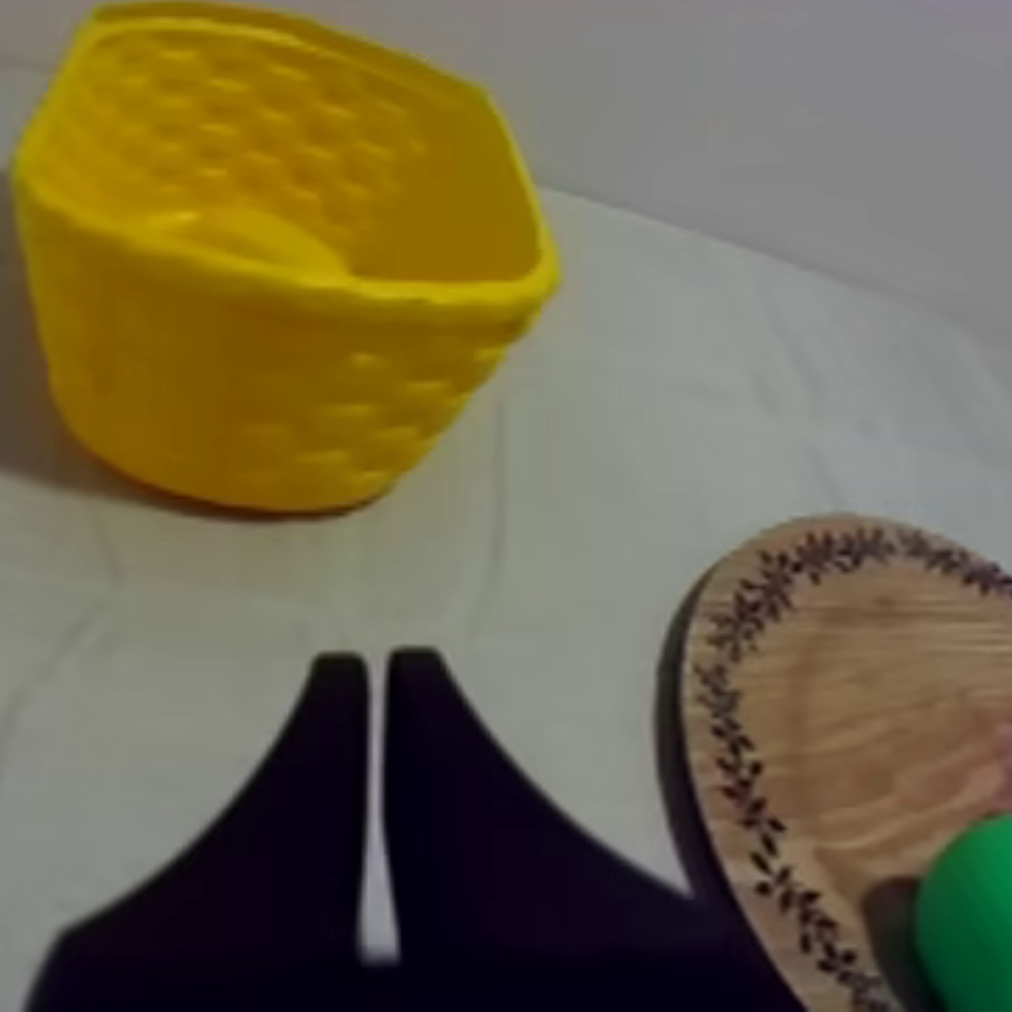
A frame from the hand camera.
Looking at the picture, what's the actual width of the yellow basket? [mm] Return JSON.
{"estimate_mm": 171}
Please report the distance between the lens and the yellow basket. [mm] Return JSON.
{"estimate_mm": 331}
